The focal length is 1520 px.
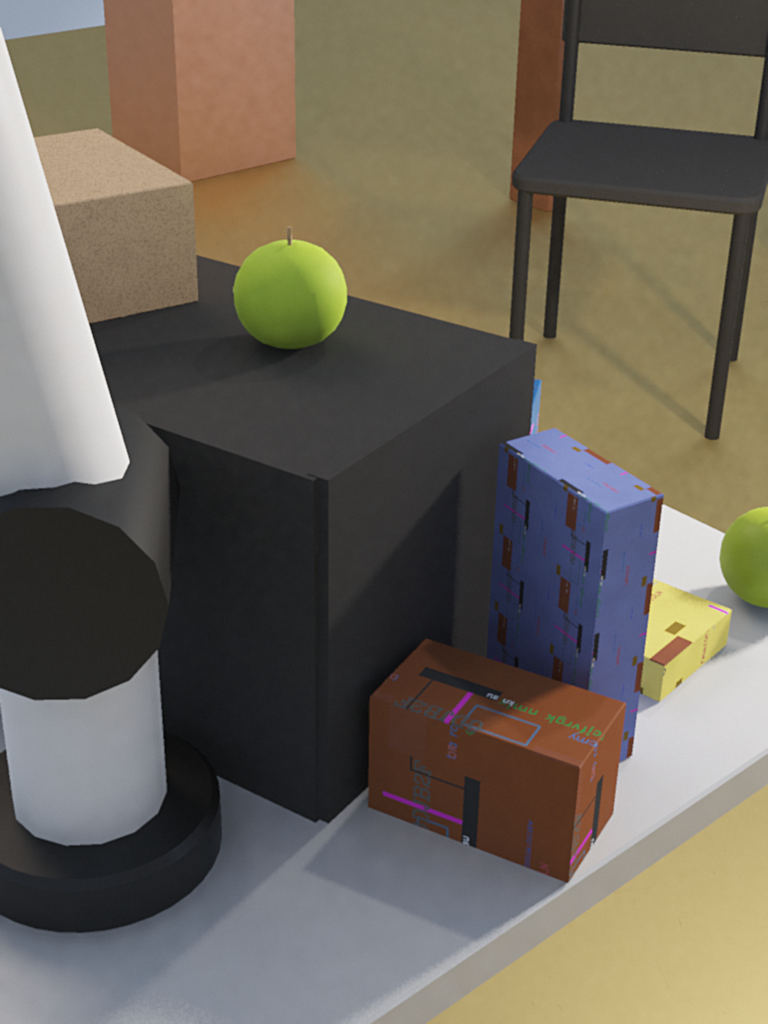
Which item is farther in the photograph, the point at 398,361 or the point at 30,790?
the point at 398,361

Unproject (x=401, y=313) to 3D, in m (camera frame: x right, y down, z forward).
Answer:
(0.010, -0.118, 0.905)

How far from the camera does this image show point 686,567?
106.1 cm

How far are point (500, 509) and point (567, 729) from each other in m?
0.142

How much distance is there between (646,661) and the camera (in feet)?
3.008

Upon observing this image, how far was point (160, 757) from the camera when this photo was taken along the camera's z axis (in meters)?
0.771

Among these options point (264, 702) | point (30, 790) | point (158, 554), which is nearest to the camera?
point (158, 554)

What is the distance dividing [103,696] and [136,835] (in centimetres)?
8.7

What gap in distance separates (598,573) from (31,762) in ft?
0.987

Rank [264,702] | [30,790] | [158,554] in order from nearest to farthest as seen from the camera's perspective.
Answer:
[158,554] < [30,790] < [264,702]

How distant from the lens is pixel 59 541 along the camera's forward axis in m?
0.649

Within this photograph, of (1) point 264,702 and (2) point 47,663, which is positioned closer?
(2) point 47,663

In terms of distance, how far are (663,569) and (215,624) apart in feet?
1.252

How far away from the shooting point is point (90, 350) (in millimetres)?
663

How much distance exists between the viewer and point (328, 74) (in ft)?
17.193

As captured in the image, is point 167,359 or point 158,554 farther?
point 167,359

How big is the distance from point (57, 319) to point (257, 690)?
9.94 inches

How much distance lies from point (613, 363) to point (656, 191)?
1.807 ft

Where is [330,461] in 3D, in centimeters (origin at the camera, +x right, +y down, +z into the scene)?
(-2.6, -2.4, 73.6)

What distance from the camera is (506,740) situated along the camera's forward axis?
2.510ft

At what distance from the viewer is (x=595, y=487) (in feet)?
2.614

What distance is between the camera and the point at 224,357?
0.844 meters

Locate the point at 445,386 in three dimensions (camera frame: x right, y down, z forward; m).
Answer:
(0.033, -0.067, 0.814)
